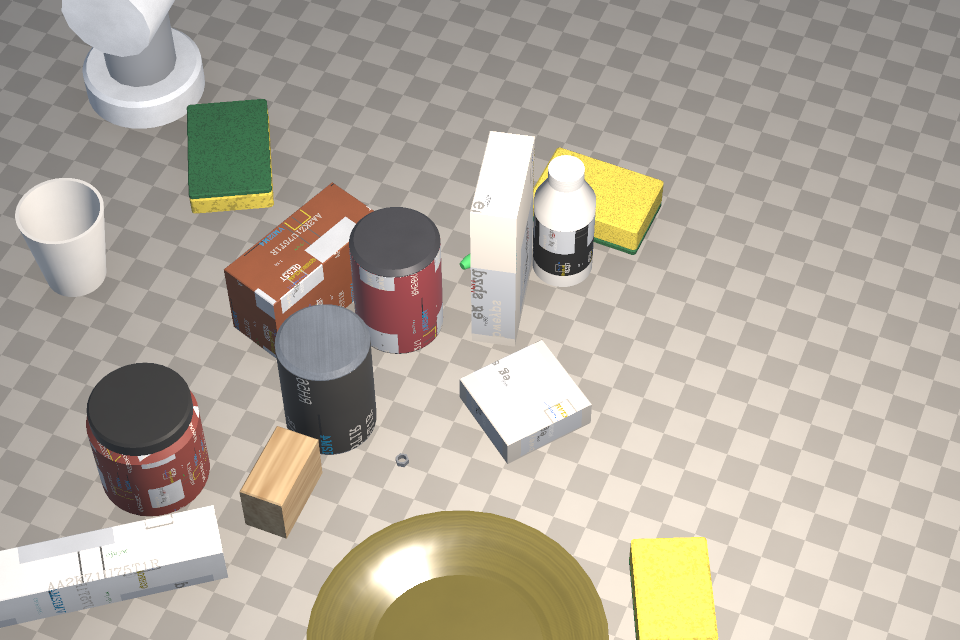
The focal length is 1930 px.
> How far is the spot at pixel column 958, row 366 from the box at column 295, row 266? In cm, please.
56 centimetres
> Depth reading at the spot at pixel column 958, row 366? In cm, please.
161 centimetres
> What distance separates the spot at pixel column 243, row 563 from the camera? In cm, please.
149 centimetres
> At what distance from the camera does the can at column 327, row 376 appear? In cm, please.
147 centimetres
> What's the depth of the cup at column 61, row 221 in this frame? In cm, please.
166 centimetres
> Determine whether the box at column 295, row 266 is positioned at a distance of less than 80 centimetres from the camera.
Nope
